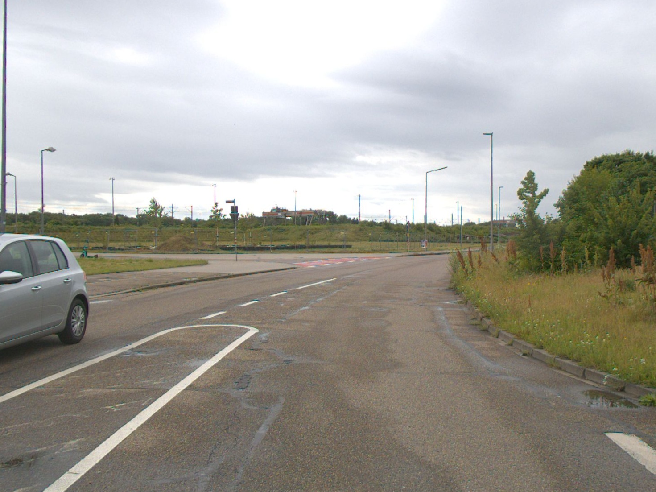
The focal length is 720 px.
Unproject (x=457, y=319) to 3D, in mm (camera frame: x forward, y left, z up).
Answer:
(13791, -2501, -1344)

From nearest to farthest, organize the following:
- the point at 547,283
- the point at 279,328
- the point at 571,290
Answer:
the point at 279,328 → the point at 571,290 → the point at 547,283

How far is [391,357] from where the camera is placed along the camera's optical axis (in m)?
9.02

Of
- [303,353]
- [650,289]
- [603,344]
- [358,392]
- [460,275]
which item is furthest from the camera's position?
[460,275]

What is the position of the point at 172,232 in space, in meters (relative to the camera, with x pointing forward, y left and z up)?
(70.41, 15.06, 1.26)

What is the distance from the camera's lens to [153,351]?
9251mm

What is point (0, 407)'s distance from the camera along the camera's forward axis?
631 cm

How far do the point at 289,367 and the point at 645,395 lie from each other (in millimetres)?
3742

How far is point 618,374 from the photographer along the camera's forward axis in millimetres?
7641

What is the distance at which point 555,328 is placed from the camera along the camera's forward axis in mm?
10117

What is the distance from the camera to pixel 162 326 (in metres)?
11.5

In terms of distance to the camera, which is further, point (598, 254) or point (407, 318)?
point (598, 254)

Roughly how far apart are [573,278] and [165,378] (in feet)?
43.5

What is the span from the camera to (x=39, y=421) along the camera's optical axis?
5844 mm

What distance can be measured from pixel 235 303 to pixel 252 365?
25.1 ft

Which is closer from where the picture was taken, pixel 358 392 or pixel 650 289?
pixel 358 392

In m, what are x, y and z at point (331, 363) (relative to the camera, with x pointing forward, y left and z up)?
(8.51, -0.04, -1.32)

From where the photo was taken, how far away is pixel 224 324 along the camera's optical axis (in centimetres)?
1215

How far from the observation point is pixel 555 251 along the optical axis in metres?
22.5

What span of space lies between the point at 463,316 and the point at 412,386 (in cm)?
726

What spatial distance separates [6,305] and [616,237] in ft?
64.6

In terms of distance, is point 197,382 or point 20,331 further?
point 20,331

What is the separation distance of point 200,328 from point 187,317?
4.79 feet
